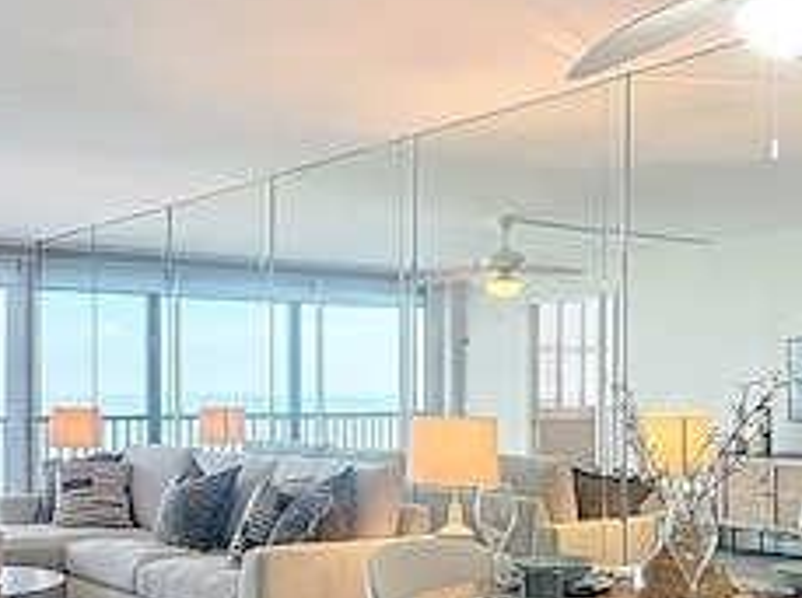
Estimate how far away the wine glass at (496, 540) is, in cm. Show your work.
Edge pixels: (492, 486), (506, 587)
Actual span ~ 24.4 cm
Span in the image = sqrt((506 - 492)**2 + (587 - 486)**2) = 102 px
Focal length ~ 1120 px
Depth = focal length * actual span / span in the image = 1120 * 24.4 / 102 = 267.9 cm
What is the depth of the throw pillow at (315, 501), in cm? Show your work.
Edge pixels: (342, 466), (286, 545)
Actual span ~ 39.5 cm
Span in the image = sqrt((342 - 286)**2 + (545 - 466)**2) = 97 px
Depth = focal length * actual span / span in the image = 1120 * 39.5 / 97 = 456.1 cm
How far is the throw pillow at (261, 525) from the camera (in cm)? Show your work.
Edge pixels: (278, 482), (235, 562)
Actual span ~ 39.6 cm
Span in the image = sqrt((278 - 235)**2 + (562 - 482)**2) = 91 px
Depth = focal length * actual span / span in the image = 1120 * 39.6 / 91 = 487.4 cm
